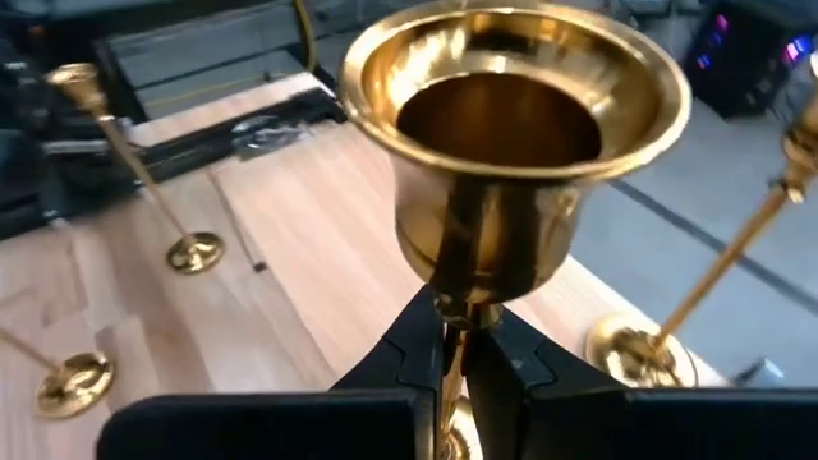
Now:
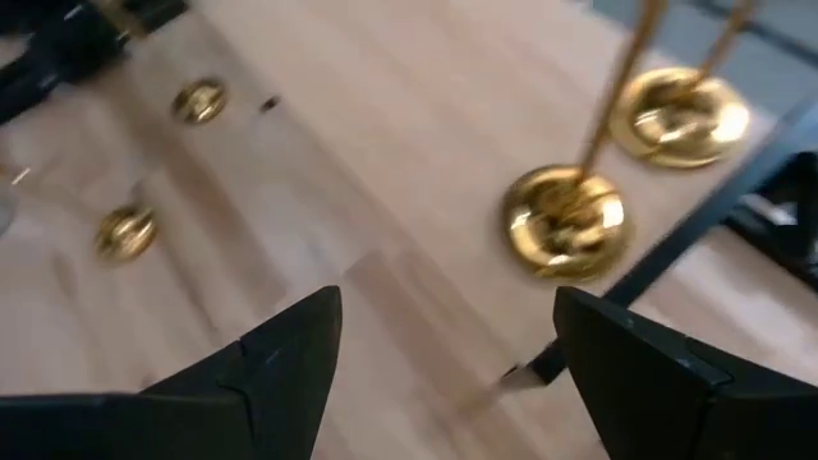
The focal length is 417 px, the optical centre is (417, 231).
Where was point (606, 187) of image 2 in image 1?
hidden
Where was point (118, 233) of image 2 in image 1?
[72, 383]
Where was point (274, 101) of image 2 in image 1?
[263, 265]
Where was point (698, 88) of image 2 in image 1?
[660, 347]
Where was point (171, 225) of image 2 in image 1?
[131, 381]
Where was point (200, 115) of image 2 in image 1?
[192, 266]
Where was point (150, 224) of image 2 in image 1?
[107, 377]
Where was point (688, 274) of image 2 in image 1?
out of view
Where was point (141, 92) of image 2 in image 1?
[138, 235]
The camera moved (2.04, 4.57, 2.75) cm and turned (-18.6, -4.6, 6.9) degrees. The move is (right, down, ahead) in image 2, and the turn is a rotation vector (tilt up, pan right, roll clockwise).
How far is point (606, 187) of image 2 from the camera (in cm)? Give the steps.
Match in image 1: hidden, so can't triangulate
Depth by eye: about 21.7 cm
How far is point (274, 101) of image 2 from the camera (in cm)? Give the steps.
Match in image 1: (263, 265)
Lens distortion: small
Corrected for the turn = (263, 265) rotated by (18.6, 4.6, -6.9) degrees = (295, 145)
Disparity in y = 145 - 101 = 44 px
Pixels from centre = 145 - 231 = -86 px
Depth = (focal length * move down - pixels from centre * move ahead) / disparity = (417 * 4.57 - (-86) * 2.75) / 44 = (1905.69 - (-236.5)) / 44 = 2142.19 / 44 = 48.7 cm
